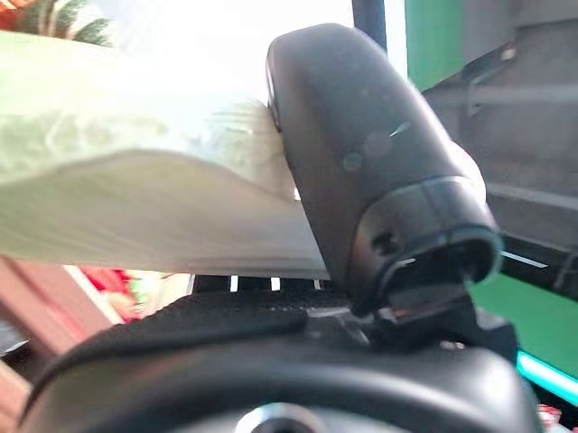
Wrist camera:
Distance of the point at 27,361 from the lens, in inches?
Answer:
~17.4 in
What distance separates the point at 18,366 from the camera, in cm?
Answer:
~43.6 cm
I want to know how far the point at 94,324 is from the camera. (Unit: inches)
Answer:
~17.5 in
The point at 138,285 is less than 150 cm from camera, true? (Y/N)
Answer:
Y
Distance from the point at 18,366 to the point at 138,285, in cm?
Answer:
~26.3 cm
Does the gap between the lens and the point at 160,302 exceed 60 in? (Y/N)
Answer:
N
